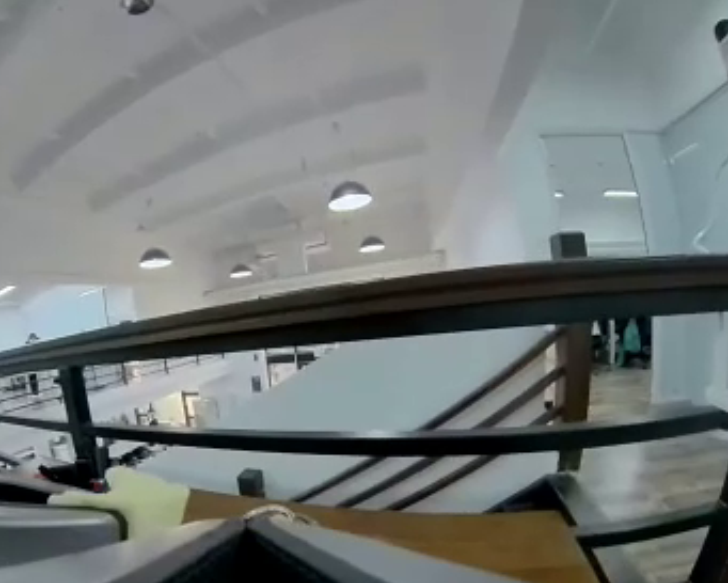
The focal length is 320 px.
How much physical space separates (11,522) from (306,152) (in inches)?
210.25

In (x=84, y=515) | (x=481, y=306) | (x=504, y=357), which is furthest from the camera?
(x=504, y=357)

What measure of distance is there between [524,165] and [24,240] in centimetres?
663.2

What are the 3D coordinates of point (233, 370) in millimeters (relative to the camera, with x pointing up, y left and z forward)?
(-1840, 3017, 7051)

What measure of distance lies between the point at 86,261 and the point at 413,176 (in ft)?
19.56

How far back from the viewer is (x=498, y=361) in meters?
2.01

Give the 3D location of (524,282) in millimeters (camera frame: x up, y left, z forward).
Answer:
(15, -205, 430)

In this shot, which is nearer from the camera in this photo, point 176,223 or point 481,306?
point 481,306

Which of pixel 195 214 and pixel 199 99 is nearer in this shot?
pixel 199 99

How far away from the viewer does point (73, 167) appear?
3.33 meters

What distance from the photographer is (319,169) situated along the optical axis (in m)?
5.42

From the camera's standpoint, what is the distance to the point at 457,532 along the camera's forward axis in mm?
337

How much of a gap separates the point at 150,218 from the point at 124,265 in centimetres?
102.2

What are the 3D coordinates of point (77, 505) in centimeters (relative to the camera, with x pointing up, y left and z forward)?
(-10.4, 13.5, 9.3)

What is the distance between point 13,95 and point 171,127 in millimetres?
1916

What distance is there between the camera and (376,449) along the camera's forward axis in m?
0.47

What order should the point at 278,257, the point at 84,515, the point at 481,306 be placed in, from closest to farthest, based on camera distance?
1. the point at 84,515
2. the point at 481,306
3. the point at 278,257

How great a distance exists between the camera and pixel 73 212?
406.0cm

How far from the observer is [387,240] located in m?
6.80

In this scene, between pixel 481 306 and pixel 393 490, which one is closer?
pixel 481 306

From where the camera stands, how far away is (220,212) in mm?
5623

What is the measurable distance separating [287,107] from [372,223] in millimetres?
3194

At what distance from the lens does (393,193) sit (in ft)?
21.38
